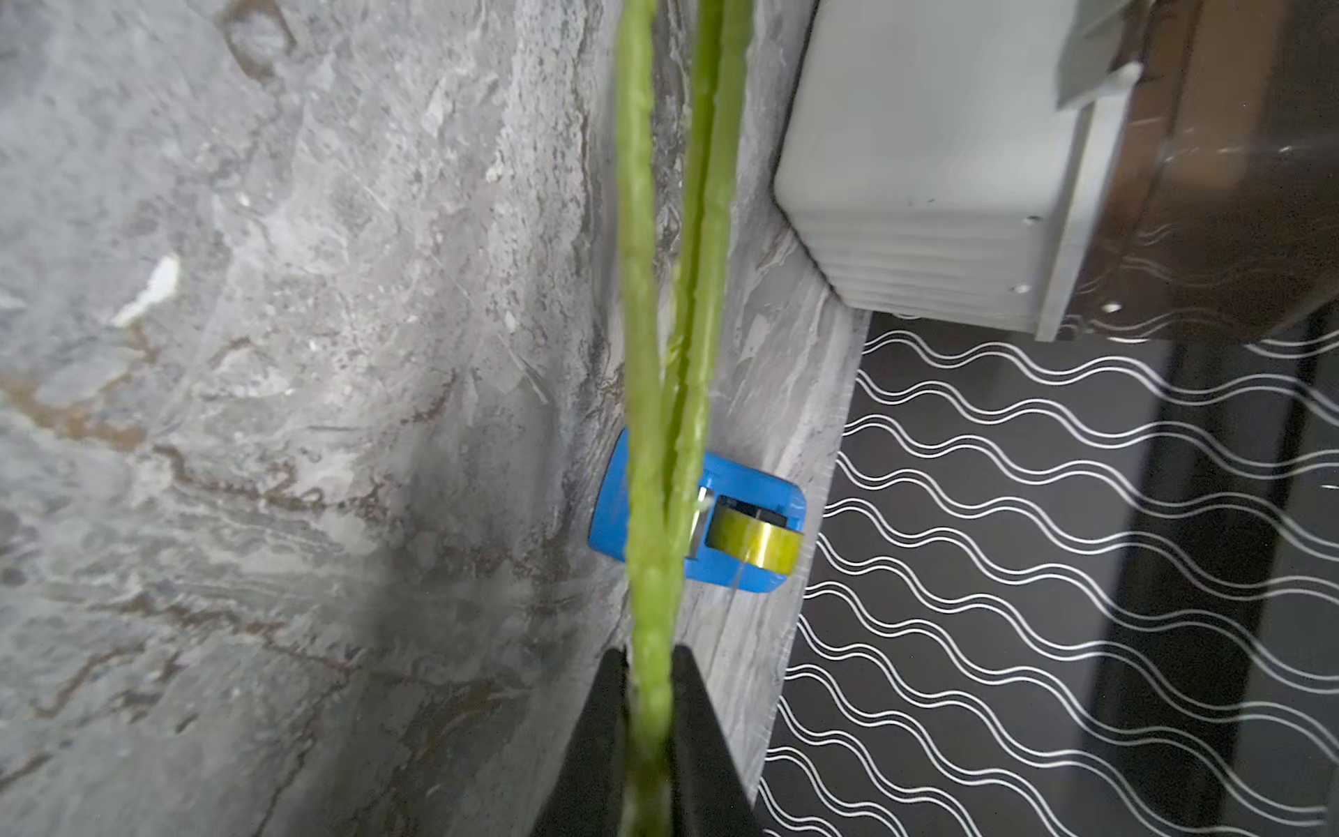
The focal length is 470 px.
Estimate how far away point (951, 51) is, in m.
0.203
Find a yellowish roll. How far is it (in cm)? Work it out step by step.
Location: (764, 545)
Edges: (710, 525), (798, 557)
Size in pixels = √((798 - 710)² + (557 - 525)²) = 94 px
Actual size ≈ 4.3 cm
Depth = focal length · actual size / size in pixels = 470 · 4.3 / 94 = 21.5 cm
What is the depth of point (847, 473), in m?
0.489
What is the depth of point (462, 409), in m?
0.140
